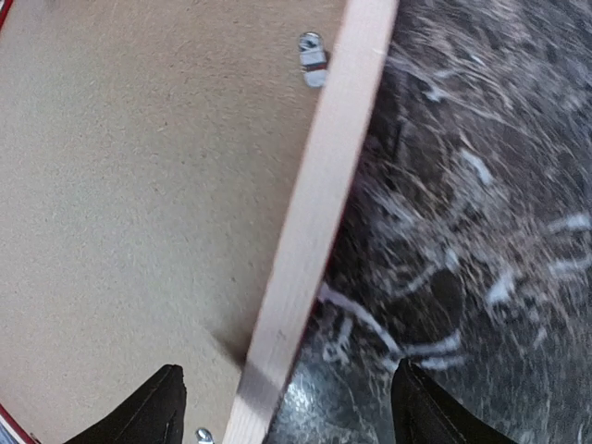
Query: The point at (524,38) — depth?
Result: 3.6 inches
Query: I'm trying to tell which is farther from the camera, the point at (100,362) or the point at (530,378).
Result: the point at (100,362)
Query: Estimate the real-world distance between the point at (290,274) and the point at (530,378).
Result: 4.5 inches
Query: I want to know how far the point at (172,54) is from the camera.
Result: 4.6 inches
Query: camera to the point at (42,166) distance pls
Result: 5.5 inches
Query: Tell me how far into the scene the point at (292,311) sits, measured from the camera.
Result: 4.0 inches
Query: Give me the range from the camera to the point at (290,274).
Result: 4.0 inches
